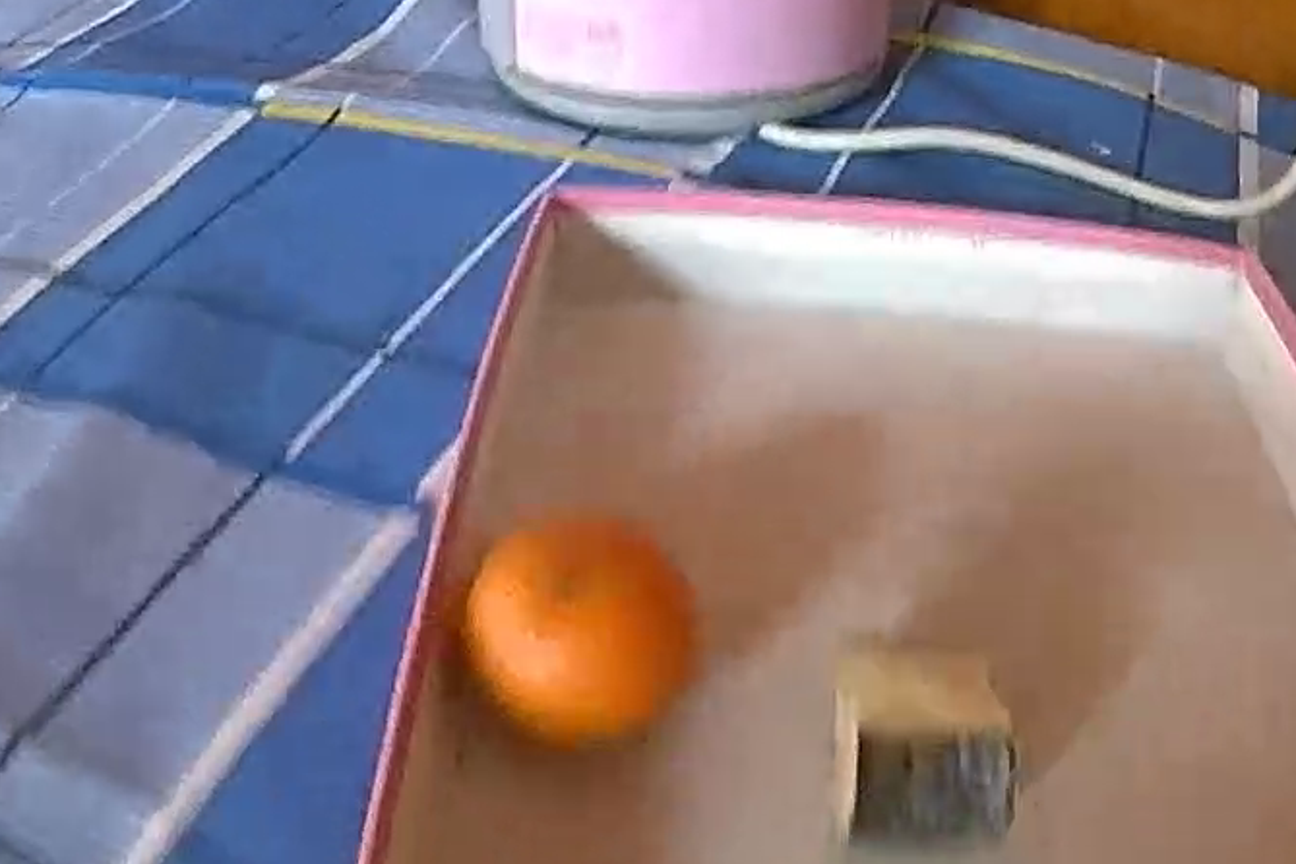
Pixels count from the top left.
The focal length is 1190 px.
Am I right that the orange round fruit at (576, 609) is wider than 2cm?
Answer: yes
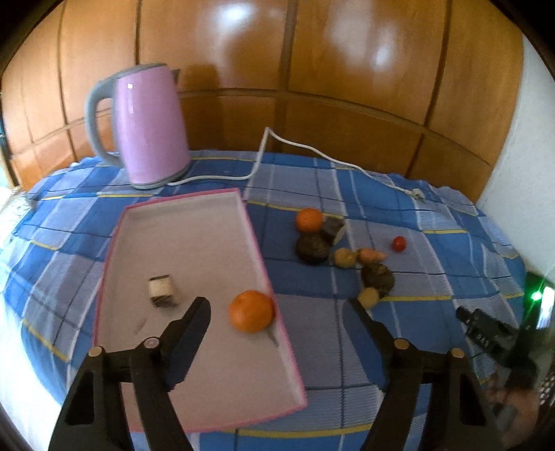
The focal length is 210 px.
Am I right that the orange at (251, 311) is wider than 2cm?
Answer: yes
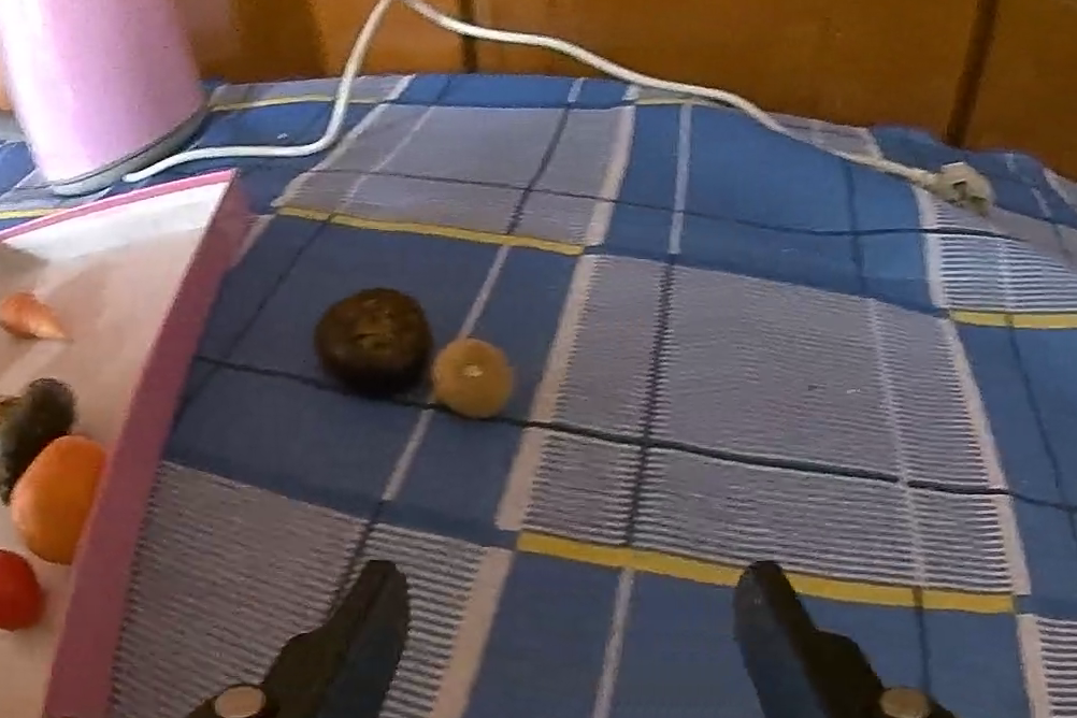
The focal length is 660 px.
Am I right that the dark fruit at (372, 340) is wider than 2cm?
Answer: yes
